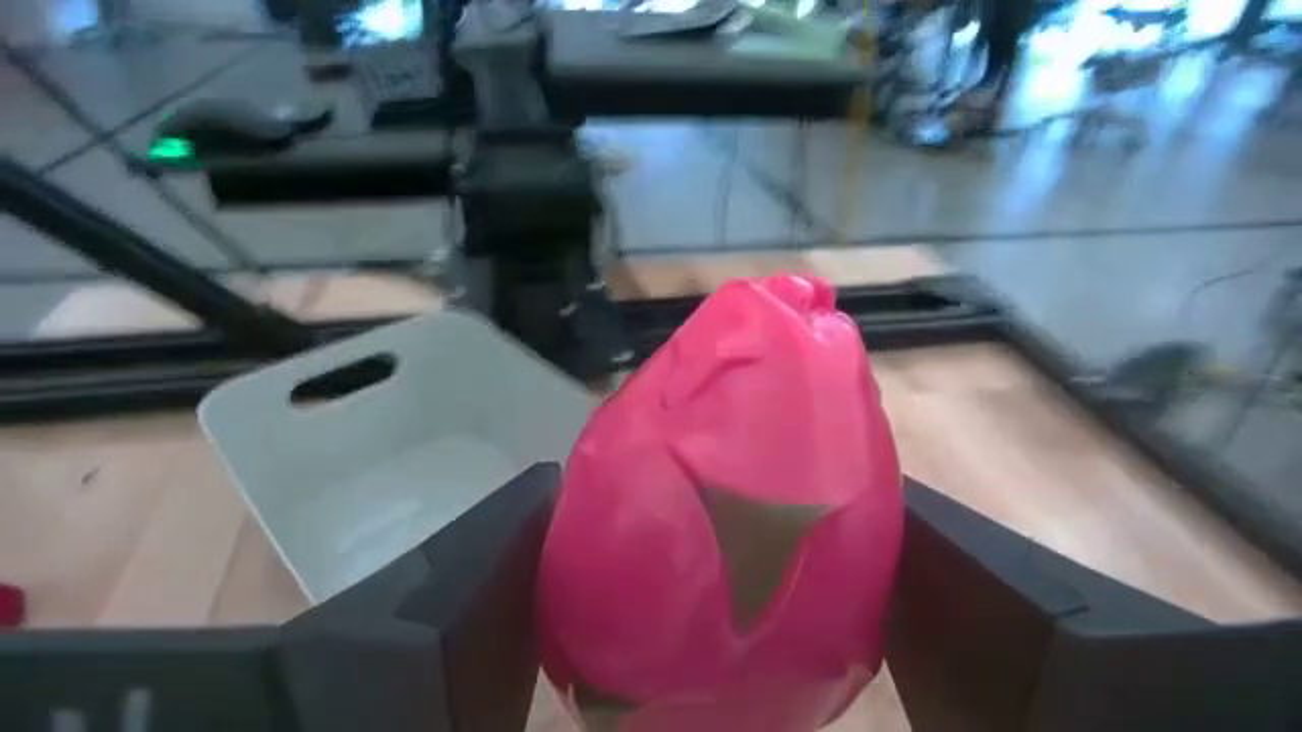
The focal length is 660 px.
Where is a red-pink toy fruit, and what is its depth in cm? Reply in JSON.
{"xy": [721, 552], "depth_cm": 7.3}
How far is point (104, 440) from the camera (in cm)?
38.1
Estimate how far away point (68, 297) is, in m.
0.507
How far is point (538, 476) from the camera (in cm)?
9.8
